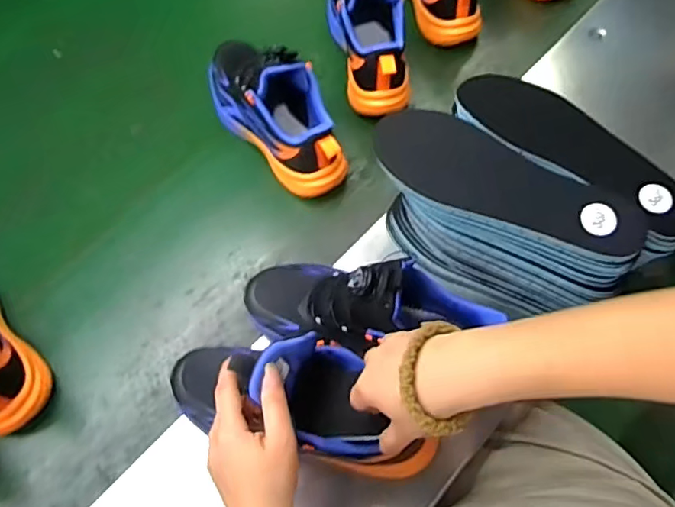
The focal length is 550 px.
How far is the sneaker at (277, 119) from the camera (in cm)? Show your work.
Opposite edges: (245, 41), (304, 198)
True span parallel to the image plane ≈ 20.5 cm
Span in pixels = sqrt((304 - 245)^2 + (198 - 41)^2) = 168 px
Distance from the camera = focal length * true span / span in pixels = 550 * 20.5 / 168 = 67.1 cm
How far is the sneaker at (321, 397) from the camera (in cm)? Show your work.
Opposite edges: (172, 368), (439, 440)
True span parallel to the image plane ≈ 24.0 cm
Span in pixels = sqrt((439 - 172)^2 + (440 - 368)^2) = 277 px
Distance from the camera = focal length * true span / span in pixels = 550 * 24.0 / 277 = 47.7 cm
